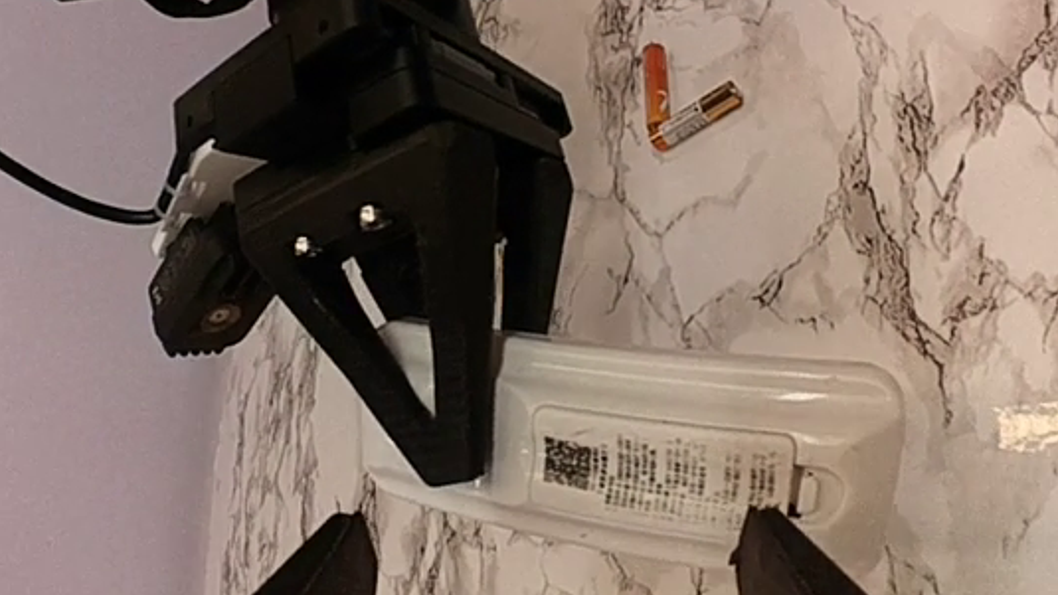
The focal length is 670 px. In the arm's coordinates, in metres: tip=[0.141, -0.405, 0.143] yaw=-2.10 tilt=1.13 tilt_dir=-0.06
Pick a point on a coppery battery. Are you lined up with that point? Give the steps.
Coppery battery: pixel (722, 99)
Spot straight below the gripper: (708, 541)
Error right in the image ≈ -0.020 m (measured in the arm's xy plane; from this camera angle, the point appears right of the landing spot)
Error up in the image ≈ 0.165 m
Image right, in the arm's axes = (cos(yaw), sin(yaw)) = (cos(-2.10), sin(-2.10)) = (-0.505, -0.863)
Image up, in the arm's axes = (-sin(yaw), cos(yaw)) = (0.863, -0.505)
Move = error right · image right + error up · image up = -0.020 · (-0.505, -0.863) + 0.165 · (0.863, -0.505) = (0.152, -0.066) m
New position = tip + move = (0.141, -0.405) + (0.152, -0.066) = (0.293, -0.471) m
Length of the move = √(0.152² + (-0.066)²) = 0.166 m
Lined up (within 0.02 m)? 0.166 ≥ 0.02, so no
